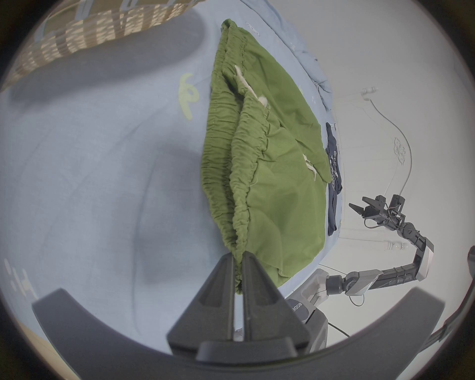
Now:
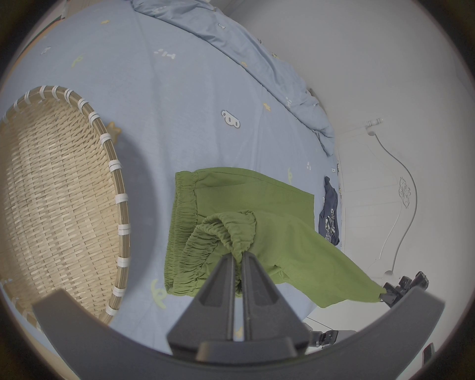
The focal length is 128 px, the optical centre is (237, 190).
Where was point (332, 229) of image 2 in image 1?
[335, 173]
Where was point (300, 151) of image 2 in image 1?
[305, 84]
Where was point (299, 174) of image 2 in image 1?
[307, 99]
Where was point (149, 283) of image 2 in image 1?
[178, 78]
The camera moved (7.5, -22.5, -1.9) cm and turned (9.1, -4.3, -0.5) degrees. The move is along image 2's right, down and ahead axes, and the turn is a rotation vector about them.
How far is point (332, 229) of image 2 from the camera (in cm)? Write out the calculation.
Same point in image 1: (335, 173)
Lens distortion: too large to triangulate
Depth ≈ 63.0 cm
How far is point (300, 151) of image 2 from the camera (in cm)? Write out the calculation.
Same point in image 1: (305, 84)
Lens distortion: too large to triangulate
Depth ≈ 47.3 cm
